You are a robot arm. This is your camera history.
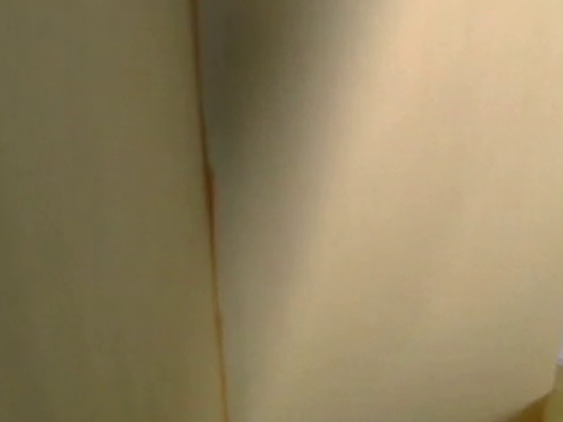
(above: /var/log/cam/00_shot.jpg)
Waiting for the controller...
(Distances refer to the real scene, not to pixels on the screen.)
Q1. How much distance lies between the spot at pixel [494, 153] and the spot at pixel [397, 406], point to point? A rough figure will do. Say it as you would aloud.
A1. One inch.

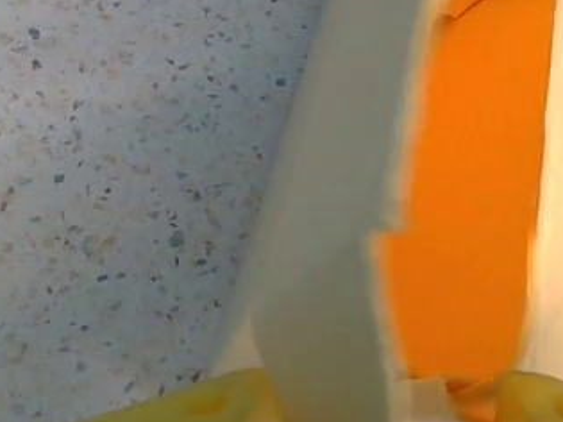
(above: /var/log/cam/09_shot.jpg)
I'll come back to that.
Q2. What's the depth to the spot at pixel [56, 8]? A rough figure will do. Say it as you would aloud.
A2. Nine inches.

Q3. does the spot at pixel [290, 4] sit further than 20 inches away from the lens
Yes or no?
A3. No.

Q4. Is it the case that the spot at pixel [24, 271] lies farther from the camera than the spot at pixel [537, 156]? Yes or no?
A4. Yes.

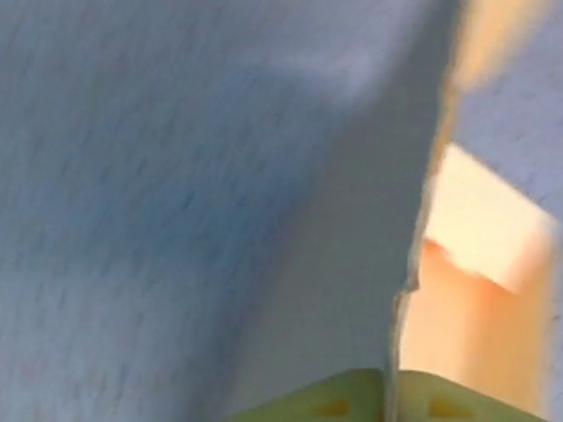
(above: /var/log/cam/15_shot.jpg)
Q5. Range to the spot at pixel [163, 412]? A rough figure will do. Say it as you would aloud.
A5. Ten inches.

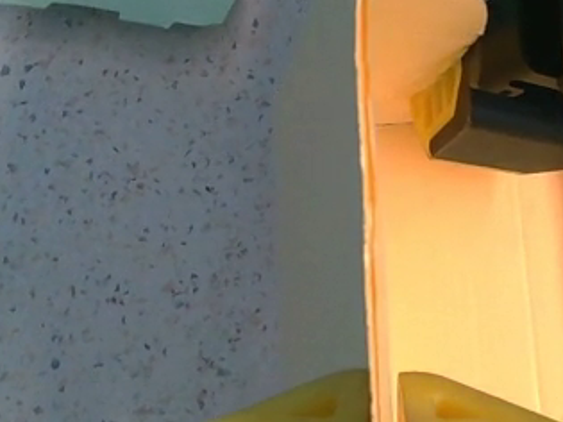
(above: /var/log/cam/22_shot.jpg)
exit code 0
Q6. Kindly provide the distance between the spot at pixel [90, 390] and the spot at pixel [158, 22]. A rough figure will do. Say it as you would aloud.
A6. Five inches.

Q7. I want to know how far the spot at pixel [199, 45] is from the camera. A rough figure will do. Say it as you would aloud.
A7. Ten inches.

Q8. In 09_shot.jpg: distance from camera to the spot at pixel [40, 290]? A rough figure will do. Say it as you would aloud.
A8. Eight inches.

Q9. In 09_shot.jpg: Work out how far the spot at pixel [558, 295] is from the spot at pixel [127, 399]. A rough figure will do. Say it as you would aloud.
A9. Five inches.

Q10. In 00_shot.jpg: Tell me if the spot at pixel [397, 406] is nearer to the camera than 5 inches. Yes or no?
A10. Yes.

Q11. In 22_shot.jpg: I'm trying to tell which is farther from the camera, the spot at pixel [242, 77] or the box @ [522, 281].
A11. The spot at pixel [242, 77].

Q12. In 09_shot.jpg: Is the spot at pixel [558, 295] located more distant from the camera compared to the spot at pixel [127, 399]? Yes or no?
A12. No.

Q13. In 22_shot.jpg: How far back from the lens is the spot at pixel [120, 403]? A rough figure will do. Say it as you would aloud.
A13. Ten inches.

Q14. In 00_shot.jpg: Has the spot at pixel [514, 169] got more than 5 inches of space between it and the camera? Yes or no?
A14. No.

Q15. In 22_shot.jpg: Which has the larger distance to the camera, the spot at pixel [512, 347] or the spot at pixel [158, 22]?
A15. The spot at pixel [158, 22].

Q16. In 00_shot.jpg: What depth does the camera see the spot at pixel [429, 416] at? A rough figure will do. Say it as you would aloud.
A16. Three inches.

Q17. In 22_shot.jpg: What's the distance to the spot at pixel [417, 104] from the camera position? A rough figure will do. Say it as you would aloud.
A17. Seven inches.

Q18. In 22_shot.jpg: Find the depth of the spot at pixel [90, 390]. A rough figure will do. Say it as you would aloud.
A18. Ten inches.

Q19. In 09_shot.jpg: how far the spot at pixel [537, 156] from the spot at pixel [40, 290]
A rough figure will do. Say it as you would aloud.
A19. Five inches.

